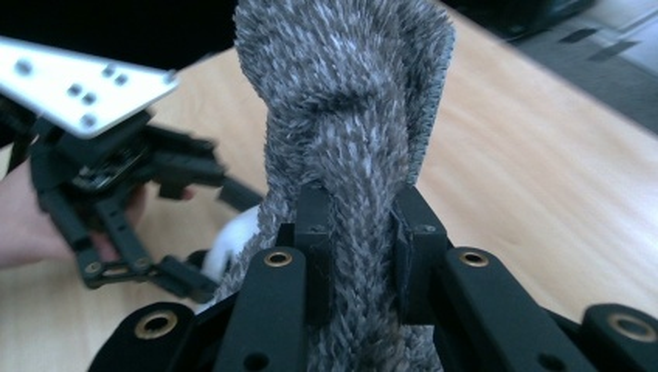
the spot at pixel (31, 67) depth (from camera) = 153 mm.
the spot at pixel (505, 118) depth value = 347 mm.
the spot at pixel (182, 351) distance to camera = 51 mm.
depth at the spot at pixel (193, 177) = 228 mm.
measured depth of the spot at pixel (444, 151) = 332 mm.
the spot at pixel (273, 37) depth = 91 mm.
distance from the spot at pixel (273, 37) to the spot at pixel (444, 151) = 273 mm.
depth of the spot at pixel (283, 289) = 61 mm.
